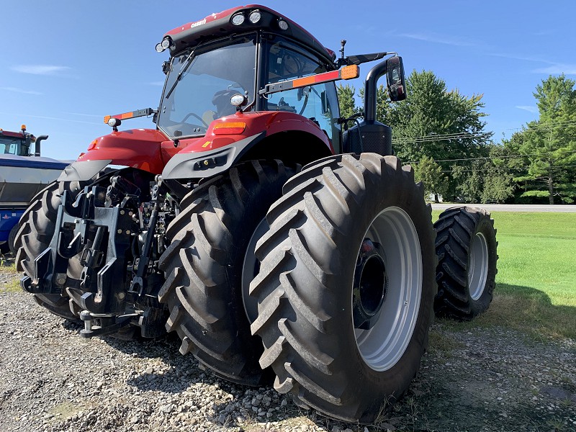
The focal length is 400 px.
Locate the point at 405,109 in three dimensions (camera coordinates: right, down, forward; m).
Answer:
(13.86, -12.59, 46.97)

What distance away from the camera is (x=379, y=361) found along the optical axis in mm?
2451

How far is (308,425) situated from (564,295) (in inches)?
189

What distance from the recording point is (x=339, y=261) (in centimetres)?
184

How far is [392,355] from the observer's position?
2.54m

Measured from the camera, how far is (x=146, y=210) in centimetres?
254

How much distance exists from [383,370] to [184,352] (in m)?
1.13

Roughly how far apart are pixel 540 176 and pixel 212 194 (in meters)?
46.9

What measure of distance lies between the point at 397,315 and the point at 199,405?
1387mm

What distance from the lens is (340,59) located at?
162 inches

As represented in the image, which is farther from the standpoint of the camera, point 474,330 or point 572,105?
point 572,105

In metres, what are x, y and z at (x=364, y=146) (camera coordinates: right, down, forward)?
(0.78, -0.70, 4.03)

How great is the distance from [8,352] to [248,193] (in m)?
2.47

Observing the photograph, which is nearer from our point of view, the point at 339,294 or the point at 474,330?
the point at 339,294

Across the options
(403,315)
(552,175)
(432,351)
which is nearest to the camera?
(403,315)

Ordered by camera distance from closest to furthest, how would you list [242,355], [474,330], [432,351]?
[242,355] < [432,351] < [474,330]

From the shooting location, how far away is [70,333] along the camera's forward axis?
3.59 meters

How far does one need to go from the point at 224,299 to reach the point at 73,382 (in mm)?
1364

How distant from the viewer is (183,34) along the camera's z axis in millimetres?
3449

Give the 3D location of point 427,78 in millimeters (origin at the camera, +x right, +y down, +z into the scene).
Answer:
(15907, -15660, 45531)

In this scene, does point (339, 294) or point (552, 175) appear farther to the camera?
point (552, 175)

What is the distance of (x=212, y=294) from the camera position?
2.09 meters

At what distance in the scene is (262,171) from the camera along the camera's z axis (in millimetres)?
2416
